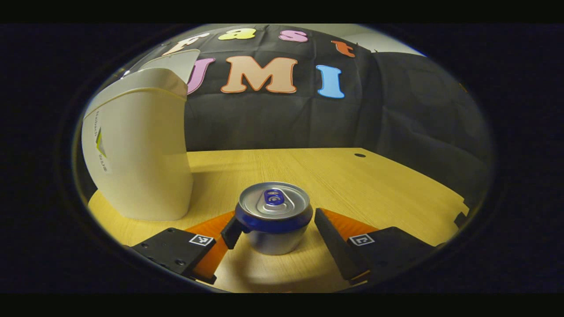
- the spot at pixel column 190, row 116 depth value: 21.2 in.
- the spot at pixel column 321, row 60 distance to camera: 20.5 in.
- d(the spot at pixel column 362, row 132, the spot at pixel column 263, row 60): 27.8 in.
